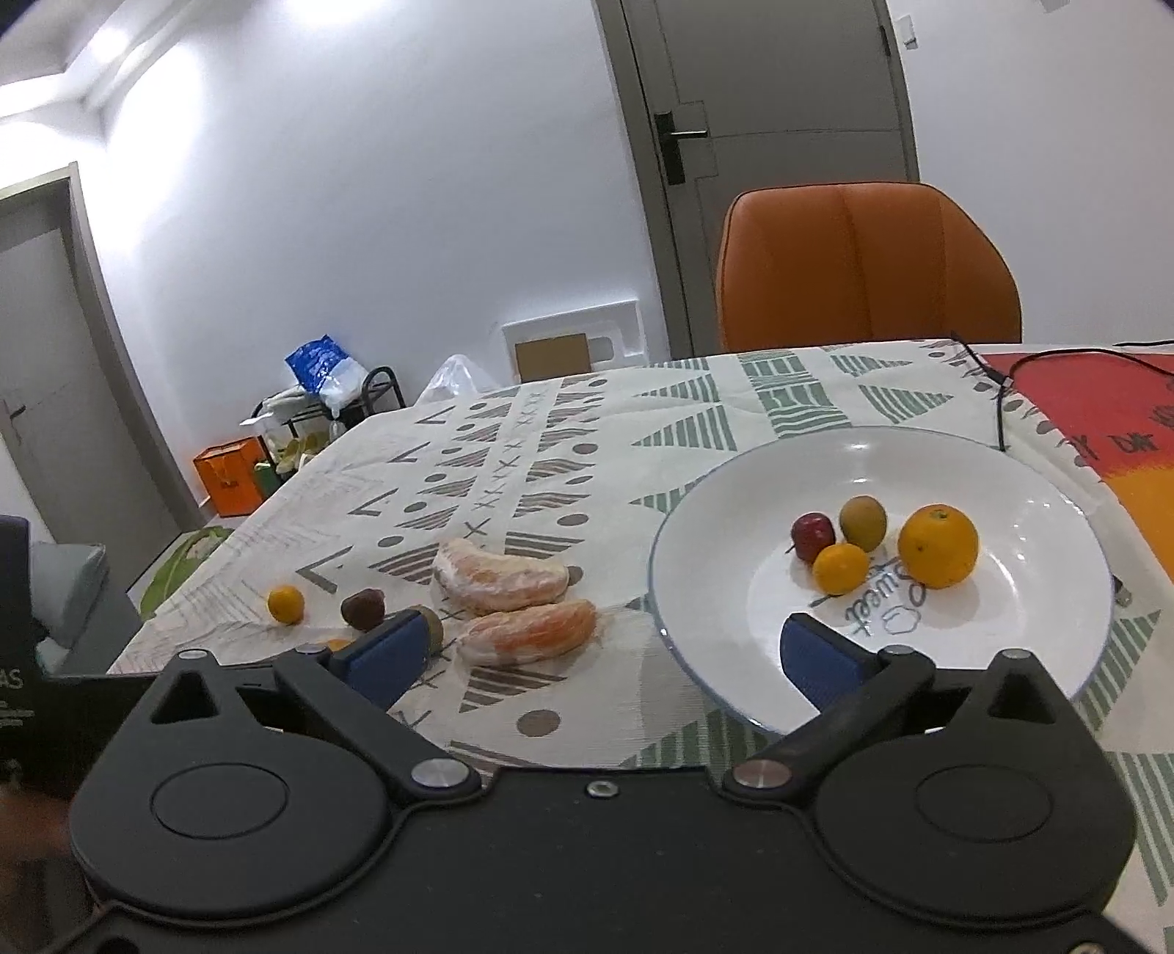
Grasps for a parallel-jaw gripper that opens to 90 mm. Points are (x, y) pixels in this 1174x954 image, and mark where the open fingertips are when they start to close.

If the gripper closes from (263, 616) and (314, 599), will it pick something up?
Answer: Yes

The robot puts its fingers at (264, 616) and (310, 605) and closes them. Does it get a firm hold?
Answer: Yes

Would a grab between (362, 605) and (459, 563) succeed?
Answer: No

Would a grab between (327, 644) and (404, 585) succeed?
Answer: Yes

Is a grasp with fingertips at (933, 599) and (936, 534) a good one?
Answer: Yes

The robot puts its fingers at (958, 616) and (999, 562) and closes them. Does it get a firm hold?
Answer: No

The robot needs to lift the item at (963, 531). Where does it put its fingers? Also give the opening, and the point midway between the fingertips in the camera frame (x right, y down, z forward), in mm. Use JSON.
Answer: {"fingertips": [[873, 557], [991, 555]], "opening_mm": 61, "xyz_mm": [154, 34, 220]}

